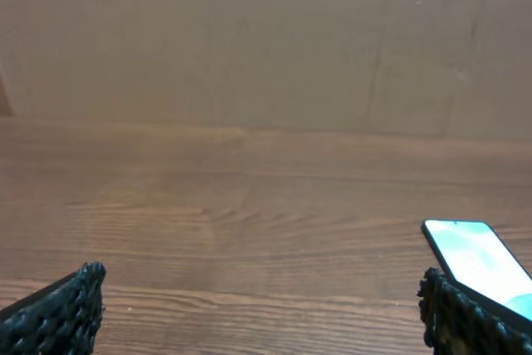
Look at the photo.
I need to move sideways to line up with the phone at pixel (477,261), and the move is 21.2 cm to the right.
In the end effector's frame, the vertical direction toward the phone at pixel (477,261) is down.
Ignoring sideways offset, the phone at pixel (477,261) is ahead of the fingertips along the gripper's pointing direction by 18.9 cm.
